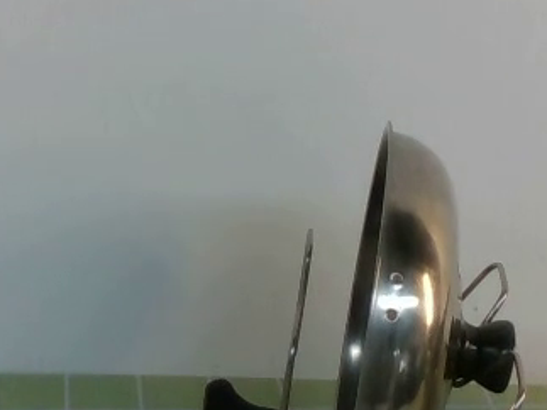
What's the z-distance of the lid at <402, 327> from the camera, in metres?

about 0.43 metres

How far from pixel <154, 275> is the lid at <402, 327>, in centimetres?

about 25 centimetres

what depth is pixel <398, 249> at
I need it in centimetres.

about 43 centimetres

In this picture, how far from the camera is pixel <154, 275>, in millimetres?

about 647 millimetres

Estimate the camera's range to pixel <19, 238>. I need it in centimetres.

about 62 centimetres

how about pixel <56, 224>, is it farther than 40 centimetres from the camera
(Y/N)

Y

